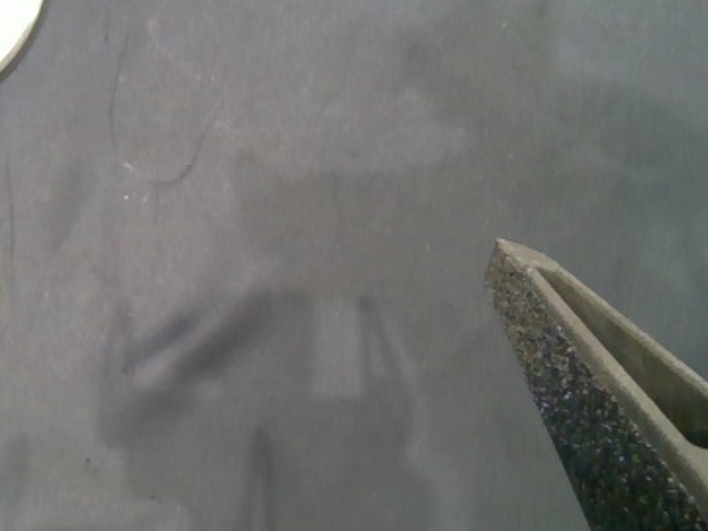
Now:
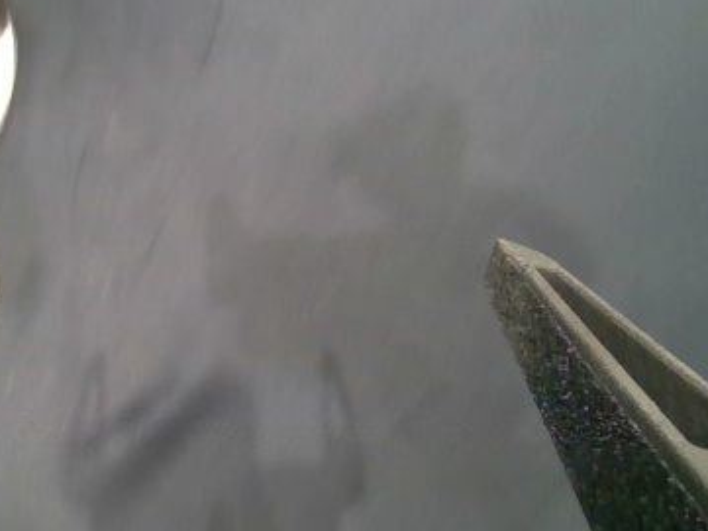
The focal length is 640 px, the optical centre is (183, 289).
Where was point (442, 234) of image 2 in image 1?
[523, 144]
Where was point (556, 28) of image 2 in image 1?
out of view
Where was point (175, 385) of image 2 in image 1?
[217, 303]
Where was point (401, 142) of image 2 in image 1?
[482, 37]
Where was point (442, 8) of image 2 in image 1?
out of view
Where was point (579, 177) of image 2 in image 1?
[695, 78]
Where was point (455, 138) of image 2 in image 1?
[548, 32]
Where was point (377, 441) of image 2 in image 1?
[433, 371]
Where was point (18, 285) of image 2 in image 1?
[54, 194]
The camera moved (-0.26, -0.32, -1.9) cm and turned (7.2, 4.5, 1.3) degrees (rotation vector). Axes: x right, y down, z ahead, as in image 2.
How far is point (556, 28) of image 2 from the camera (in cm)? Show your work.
Same point in image 1: out of view, so can't triangulate
Depth by eye ~ 30.7 cm
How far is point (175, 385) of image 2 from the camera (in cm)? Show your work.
Same point in image 1: (217, 303)
Lens distortion: small
With the camera's turn undone = (217, 303) rotated by (-7.2, -4.5, -1.3) degrees = (168, 384)
Parallax in x = 168 - 175 = -7 px, too small to triangulate
Depth by eye ~ 29.1 cm
